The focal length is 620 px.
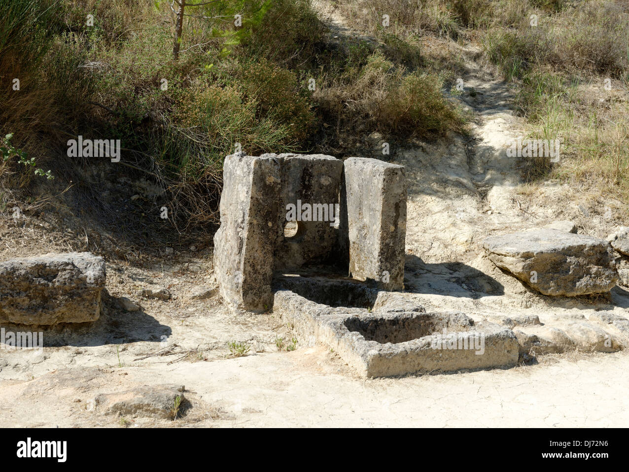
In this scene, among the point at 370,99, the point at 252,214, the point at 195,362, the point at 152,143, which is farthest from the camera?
the point at 370,99

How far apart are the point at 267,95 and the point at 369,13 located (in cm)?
506

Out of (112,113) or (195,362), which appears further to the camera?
(112,113)

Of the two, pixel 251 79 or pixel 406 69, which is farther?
pixel 406 69

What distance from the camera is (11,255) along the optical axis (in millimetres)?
6338

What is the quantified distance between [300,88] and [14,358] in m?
6.79

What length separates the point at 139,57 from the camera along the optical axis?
353 inches

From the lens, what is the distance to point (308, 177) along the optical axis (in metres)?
7.21

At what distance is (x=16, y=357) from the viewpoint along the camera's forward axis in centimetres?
521

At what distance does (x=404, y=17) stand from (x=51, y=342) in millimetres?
10454

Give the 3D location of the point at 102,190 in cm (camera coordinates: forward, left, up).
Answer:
(809, 276, 59)

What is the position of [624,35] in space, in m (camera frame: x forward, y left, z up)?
(12.57, -6.27, 4.05)

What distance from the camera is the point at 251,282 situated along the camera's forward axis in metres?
6.36

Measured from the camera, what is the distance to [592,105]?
1111cm

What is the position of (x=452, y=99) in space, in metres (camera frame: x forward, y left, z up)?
(11.30, -2.52, 2.48)

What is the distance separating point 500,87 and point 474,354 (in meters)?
8.53

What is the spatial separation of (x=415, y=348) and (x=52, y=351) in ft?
10.2

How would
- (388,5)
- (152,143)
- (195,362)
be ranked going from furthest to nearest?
(388,5)
(152,143)
(195,362)

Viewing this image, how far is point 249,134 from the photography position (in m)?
8.62

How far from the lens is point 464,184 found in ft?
31.9

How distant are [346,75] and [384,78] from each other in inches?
27.7

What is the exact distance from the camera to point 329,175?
7.28m

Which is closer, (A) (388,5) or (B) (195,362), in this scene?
(B) (195,362)
